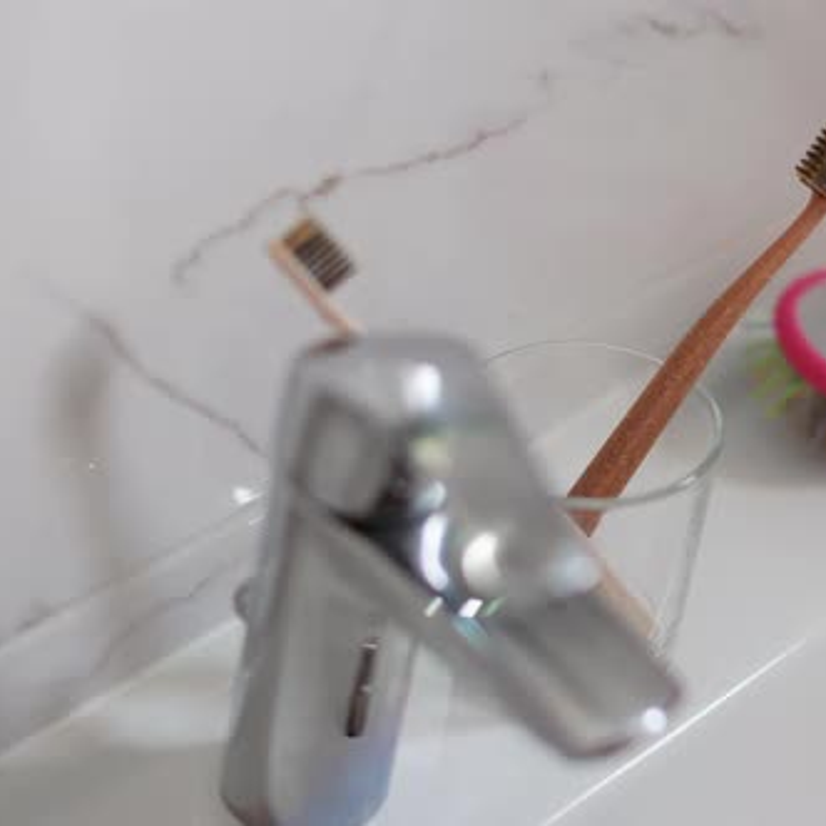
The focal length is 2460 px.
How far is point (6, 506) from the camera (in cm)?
70.3
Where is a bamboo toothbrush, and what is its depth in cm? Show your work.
Pixel: (327, 277)
Endpoints: (282, 237), (650, 635)
Apparent size = √((650 − 282)² + (635 − 237)²) = 542 px
Physical size ≈ 14.2 cm
Depth = focal length × physical size / apparent size = 2460 × 14.2 / 542 = 64.5 cm
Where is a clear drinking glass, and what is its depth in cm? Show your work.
Pixel: (658, 491)
Endpoints: (546, 342), (687, 593)
Apparent size = √((687 − 546)² + (593 − 342)²) = 288 px
Physical size ≈ 9.3 cm
Depth = focal length × physical size / apparent size = 2460 × 9.3 / 288 = 79.4 cm
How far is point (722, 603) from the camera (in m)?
0.823
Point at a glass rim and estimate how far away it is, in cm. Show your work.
Pixel: (655, 491)
Endpoints: (533, 342), (700, 483)
Apparent size = √((700 − 533)² + (483 − 342)²) = 219 px
Physical size ≈ 6.7 cm
Depth = focal length × physical size / apparent size = 2460 × 6.7 / 219 = 75.3 cm
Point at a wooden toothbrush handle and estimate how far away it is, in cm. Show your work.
Pixel: (685, 369)
Endpoints: (575, 516), (819, 197)
Apparent size = √((819 − 575)² + (516 − 197)²) = 402 px
Physical size ≈ 12.5 cm
Depth = focal length × physical size / apparent size = 2460 × 12.5 / 402 = 76.5 cm
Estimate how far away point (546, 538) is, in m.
0.621
